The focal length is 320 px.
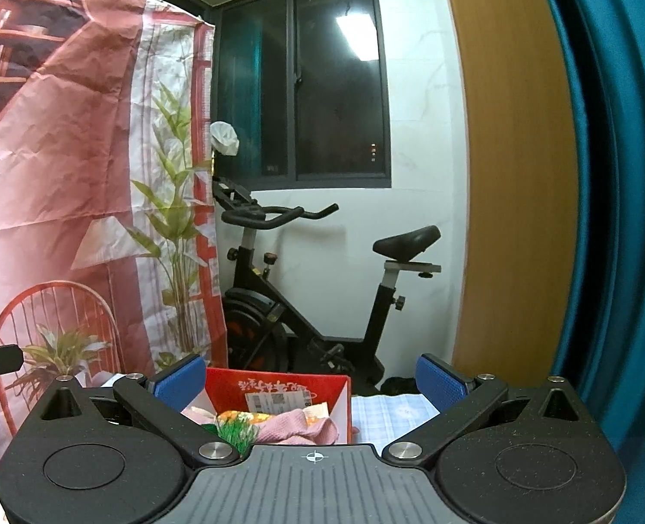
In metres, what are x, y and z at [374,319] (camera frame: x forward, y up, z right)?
(1.159, -0.210, 0.190)

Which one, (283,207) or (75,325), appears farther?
(283,207)

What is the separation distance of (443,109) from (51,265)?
147.3 centimetres

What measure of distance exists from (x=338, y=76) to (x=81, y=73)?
1.225 meters

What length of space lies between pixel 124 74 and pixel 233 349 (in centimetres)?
117.5

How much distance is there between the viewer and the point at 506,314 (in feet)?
2.327

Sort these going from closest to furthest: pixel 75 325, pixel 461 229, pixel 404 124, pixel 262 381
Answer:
pixel 262 381 < pixel 75 325 < pixel 461 229 < pixel 404 124

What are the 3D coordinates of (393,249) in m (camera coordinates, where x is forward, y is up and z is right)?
(1.074, 0.042, 0.239)

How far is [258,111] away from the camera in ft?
5.463

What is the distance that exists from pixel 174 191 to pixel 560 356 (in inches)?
49.11

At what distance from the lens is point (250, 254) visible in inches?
50.87

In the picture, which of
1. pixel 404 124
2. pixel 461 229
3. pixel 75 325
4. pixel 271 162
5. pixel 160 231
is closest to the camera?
pixel 75 325

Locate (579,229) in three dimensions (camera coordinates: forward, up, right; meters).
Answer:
(0.591, 0.089, 0.620)

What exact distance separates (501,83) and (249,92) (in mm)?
1470

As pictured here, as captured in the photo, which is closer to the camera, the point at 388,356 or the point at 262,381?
the point at 262,381

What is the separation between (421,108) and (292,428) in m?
1.306

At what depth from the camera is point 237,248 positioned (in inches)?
53.77

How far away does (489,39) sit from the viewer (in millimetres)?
589

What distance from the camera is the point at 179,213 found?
39.26 inches

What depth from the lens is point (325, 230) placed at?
1468 millimetres

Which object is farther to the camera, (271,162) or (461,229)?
(271,162)

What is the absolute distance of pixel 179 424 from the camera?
6.0cm

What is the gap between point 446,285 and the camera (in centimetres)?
133.6
